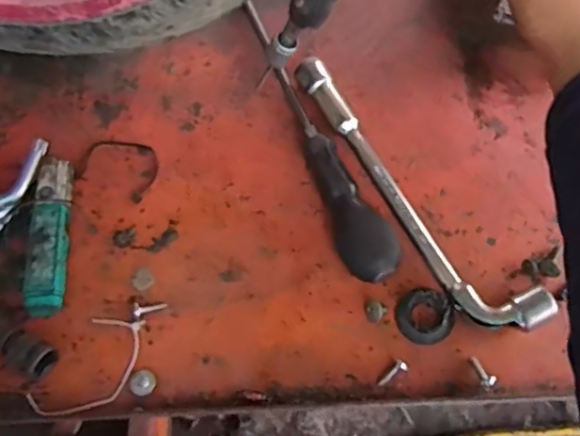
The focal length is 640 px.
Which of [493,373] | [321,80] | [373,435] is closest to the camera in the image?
[493,373]

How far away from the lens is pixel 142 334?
0.40 metres

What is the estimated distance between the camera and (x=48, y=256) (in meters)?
0.40

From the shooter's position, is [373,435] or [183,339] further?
[373,435]

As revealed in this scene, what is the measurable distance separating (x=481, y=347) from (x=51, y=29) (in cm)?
35.2

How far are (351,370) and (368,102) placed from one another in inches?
7.54

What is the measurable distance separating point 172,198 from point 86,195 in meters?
0.06

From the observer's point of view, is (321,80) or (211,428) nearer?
(321,80)

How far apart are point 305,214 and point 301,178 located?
27 mm

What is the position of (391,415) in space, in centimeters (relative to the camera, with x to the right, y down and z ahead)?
(12.5, 24.2, 77.6)

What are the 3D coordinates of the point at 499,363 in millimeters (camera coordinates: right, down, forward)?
(126, 88, 379)

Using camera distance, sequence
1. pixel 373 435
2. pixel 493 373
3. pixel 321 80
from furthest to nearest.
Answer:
pixel 373 435, pixel 321 80, pixel 493 373

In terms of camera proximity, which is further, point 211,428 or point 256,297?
point 211,428

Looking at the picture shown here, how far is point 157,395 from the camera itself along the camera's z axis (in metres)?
0.38

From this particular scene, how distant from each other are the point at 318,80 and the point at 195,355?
20.2 cm

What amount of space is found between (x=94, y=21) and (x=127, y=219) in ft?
0.43

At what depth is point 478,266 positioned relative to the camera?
1.335 ft

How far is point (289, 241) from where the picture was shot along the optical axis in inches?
16.55

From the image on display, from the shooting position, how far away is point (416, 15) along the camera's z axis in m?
0.49

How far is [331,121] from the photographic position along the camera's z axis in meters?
0.44

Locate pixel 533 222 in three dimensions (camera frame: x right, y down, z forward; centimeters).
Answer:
(16.1, 0.3, 41.6)

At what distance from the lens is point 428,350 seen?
1.275 feet

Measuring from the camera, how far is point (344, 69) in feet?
1.54
